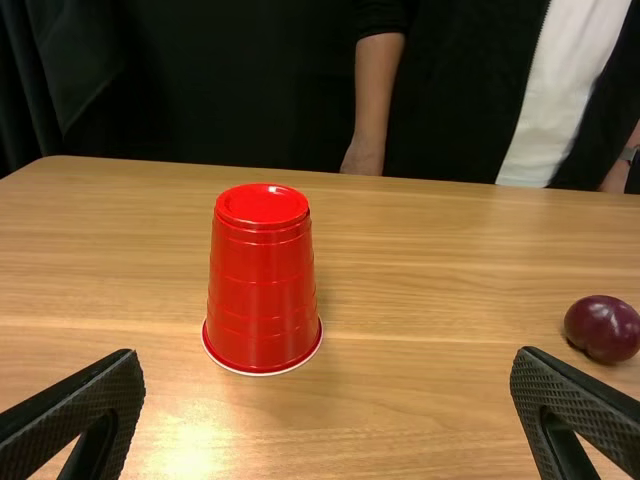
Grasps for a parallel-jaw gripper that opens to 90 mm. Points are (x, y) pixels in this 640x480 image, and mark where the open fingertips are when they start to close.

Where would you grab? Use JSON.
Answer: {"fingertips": [[194, 251], [326, 250]]}

